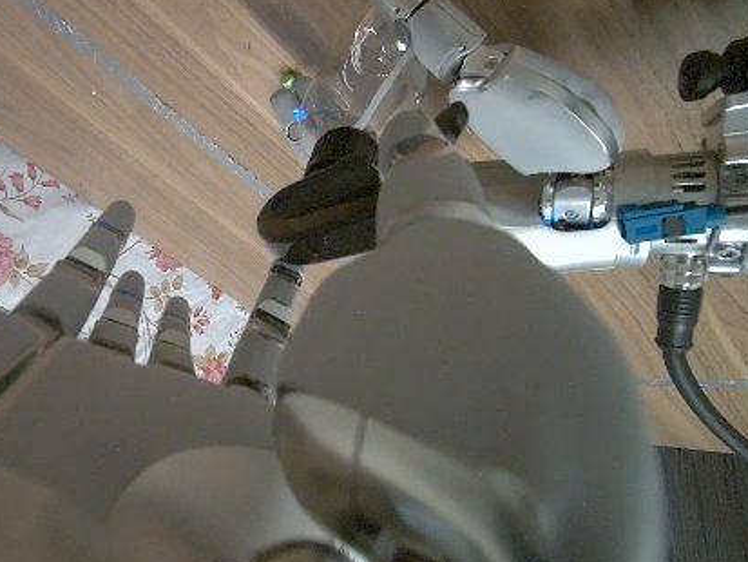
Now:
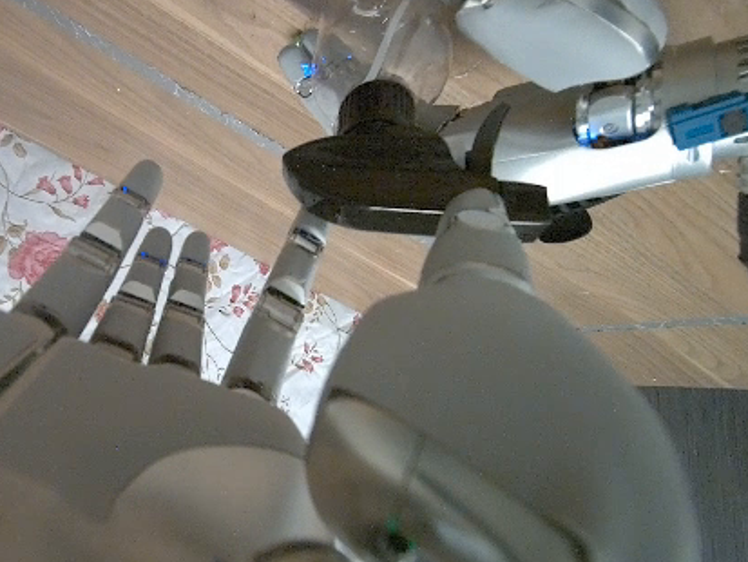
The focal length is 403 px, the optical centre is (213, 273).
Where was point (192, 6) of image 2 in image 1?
[186, 27]
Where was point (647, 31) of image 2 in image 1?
[611, 136]
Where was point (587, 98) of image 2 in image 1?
[553, 185]
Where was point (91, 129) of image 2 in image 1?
[55, 129]
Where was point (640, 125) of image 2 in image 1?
[596, 216]
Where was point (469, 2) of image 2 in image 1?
[463, 82]
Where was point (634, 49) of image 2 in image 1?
[601, 150]
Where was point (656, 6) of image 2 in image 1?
[618, 115]
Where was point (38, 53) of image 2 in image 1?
[9, 41]
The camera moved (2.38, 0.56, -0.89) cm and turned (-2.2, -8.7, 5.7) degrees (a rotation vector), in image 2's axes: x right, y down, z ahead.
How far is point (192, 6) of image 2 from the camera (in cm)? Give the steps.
In image 1: (186, 27)
Lens distortion: small, but non-square pixels can throw off triangulation
Depth ≈ 30.8 cm
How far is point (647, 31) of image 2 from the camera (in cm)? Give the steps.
In image 1: (611, 136)
Lens distortion: small, but non-square pixels can throw off triangulation
Depth ≈ 14.8 cm
